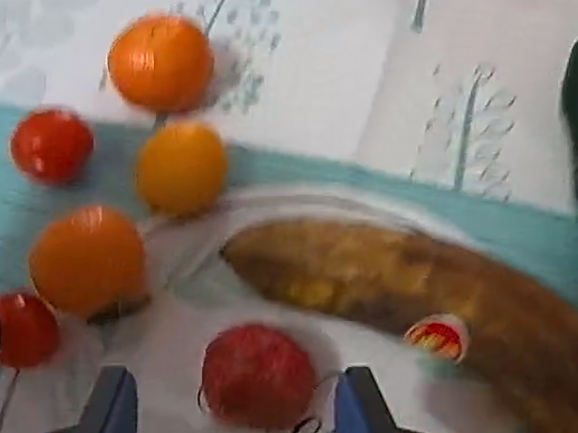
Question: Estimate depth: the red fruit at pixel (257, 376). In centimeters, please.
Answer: 16.0 cm

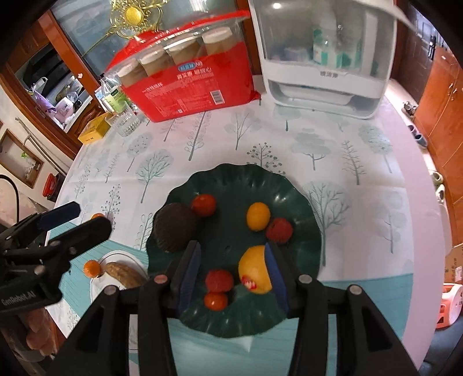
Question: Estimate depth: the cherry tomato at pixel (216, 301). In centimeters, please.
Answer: 18.6 cm

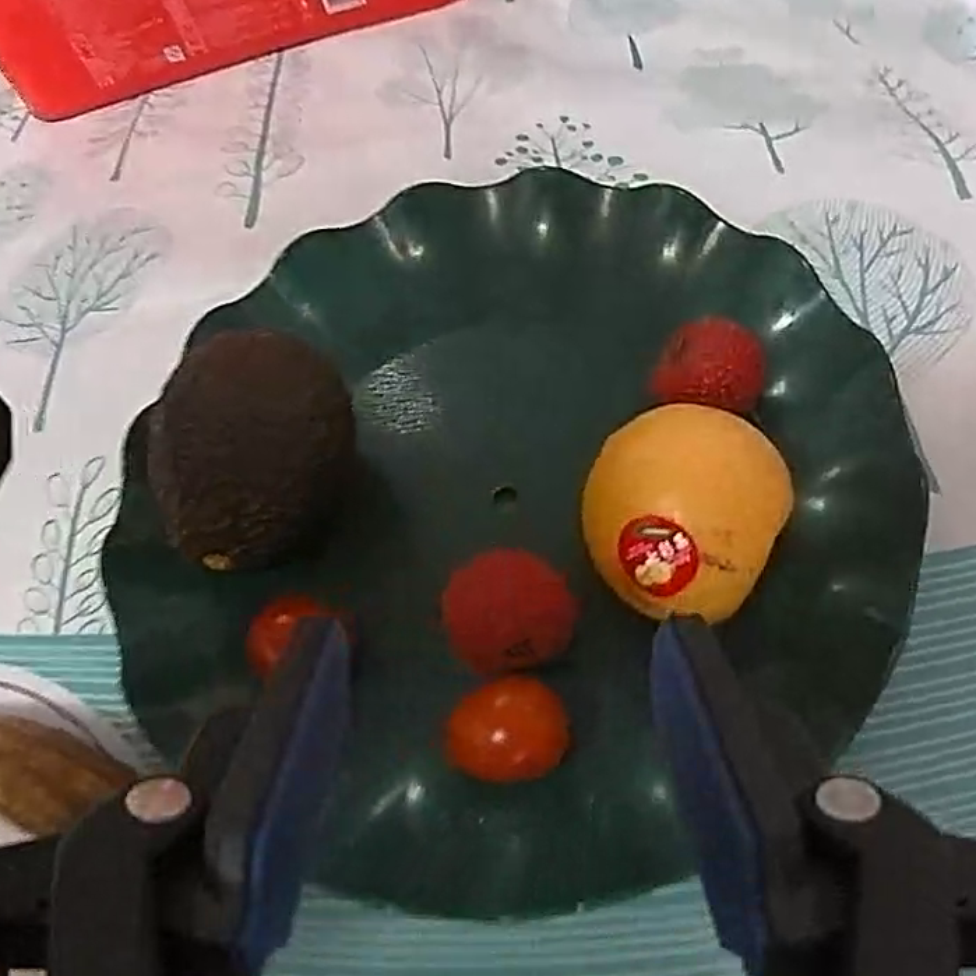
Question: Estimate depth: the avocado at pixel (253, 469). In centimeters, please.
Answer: 22.4 cm

